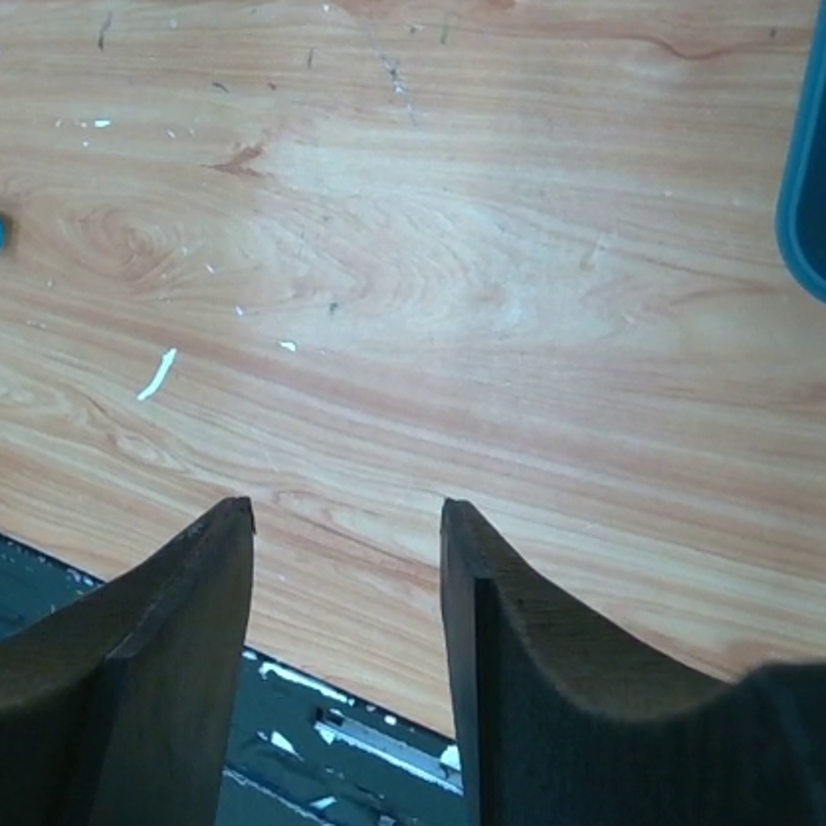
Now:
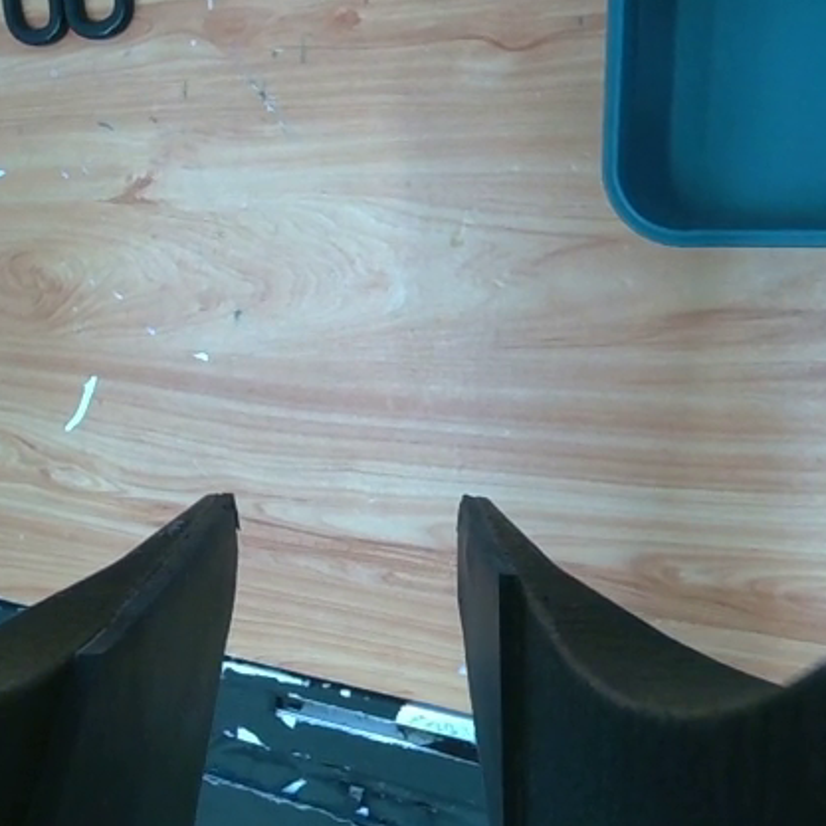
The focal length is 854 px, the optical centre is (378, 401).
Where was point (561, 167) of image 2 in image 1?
[721, 198]
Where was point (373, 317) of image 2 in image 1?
[480, 333]
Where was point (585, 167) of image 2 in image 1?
[750, 202]
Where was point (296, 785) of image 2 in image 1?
[325, 802]
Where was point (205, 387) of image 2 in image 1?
[287, 378]
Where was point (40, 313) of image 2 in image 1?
[128, 275]
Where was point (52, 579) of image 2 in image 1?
[104, 547]
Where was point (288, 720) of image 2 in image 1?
[326, 734]
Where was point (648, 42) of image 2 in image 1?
out of view
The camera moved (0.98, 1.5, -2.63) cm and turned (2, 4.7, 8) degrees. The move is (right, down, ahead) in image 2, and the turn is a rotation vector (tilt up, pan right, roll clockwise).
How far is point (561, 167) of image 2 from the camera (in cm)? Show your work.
Match in image 1: (721, 198)
Lens distortion: small
Without the rotation = (721, 198) rotated by (-2, -4.7, -8) degrees = (612, 195)
Shift in x = 612 - 561 = 51 px
Pixels from centre = 612 - 378 = 234 px
Depth = (focal length * move right - pixels from centre * move ahead) / shift = (854 * 0.98 - 234 * (-2.63)) / 51 = (836.92 - (-615.42)) / 51 = 1452.34 / 51 = 28.5 cm
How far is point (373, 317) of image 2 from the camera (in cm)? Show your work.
Match in image 1: (480, 333)
Lens distortion: small
Without the rotation = (480, 333) rotated by (-2, -4.7, -8) degrees = (401, 355)
Shift in y = 355 - 317 = 38 px
Pixels from centre = 355 - 401 = -46 px
Depth = (focal length * move down - pixels from centre * move ahead) / shift = (854 * 1.5 - (-46) * (-2.63)) / 38 = (1281 - 120.98) / 38 = 1160.02 / 38 = 30.5 cm
